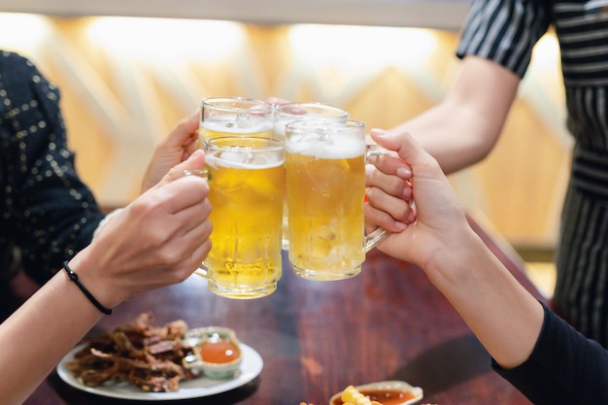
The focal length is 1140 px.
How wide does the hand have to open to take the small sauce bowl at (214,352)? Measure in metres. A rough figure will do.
0.07

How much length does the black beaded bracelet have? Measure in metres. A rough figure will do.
0.06

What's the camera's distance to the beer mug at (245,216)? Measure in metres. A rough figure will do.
1.03

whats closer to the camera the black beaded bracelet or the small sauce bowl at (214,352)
black beaded bracelet

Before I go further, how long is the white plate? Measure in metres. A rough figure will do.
0.21

